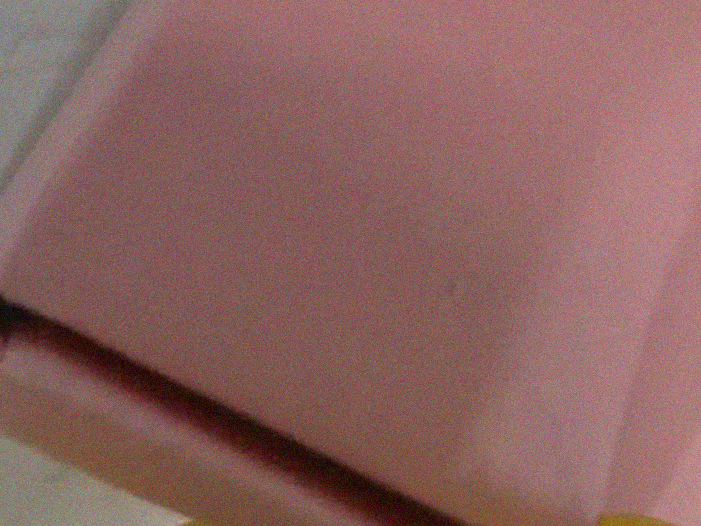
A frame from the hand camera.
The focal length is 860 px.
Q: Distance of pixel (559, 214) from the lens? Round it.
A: 4 inches
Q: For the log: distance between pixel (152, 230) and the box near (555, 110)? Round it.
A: 2 inches
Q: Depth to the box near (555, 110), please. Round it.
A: 4 inches
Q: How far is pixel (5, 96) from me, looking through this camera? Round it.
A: 4 inches
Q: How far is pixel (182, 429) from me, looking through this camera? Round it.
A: 3 inches
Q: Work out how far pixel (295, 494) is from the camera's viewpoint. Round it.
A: 3 inches
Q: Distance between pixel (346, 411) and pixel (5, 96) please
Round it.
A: 2 inches
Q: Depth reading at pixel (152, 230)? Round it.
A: 3 inches
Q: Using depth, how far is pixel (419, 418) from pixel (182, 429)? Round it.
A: 1 inch
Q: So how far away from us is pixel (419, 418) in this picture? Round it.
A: 4 inches
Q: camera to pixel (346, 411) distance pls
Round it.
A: 3 inches
